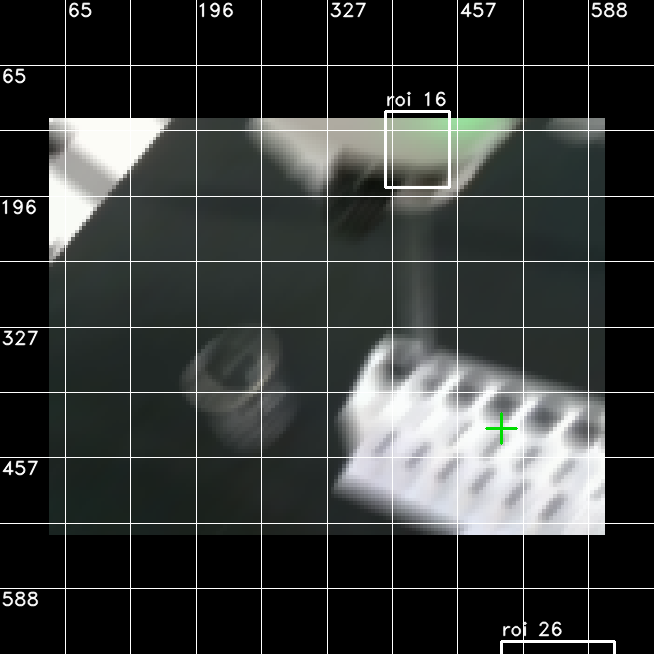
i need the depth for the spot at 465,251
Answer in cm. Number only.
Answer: 61.6
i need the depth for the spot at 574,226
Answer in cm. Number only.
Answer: 61.4
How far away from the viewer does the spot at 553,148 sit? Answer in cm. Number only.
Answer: 69.6
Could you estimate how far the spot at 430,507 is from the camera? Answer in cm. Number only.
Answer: 45.0
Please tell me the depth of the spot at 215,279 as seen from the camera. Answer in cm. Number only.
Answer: 64.8
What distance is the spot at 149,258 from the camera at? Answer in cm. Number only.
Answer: 68.6
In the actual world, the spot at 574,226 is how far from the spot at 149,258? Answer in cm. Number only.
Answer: 51.7
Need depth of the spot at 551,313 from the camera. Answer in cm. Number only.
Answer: 55.1
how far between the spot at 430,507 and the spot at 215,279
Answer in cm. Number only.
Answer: 36.6
